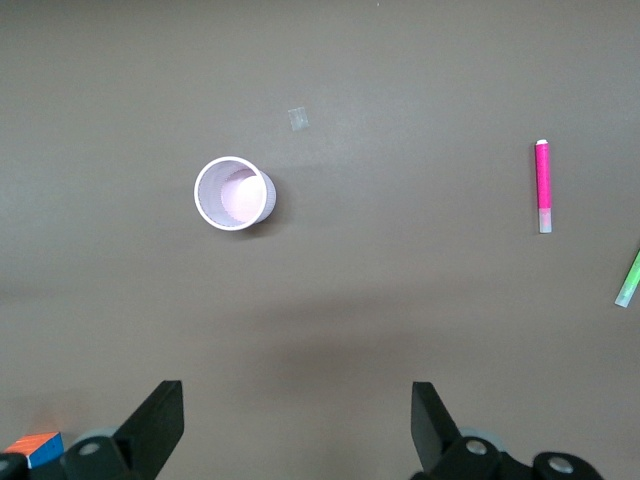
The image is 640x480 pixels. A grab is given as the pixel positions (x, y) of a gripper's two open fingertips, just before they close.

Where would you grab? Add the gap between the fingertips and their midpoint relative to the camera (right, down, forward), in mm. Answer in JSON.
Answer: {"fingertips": [[184, 197], [226, 190]], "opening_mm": 56, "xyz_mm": [-153, -66, 504]}

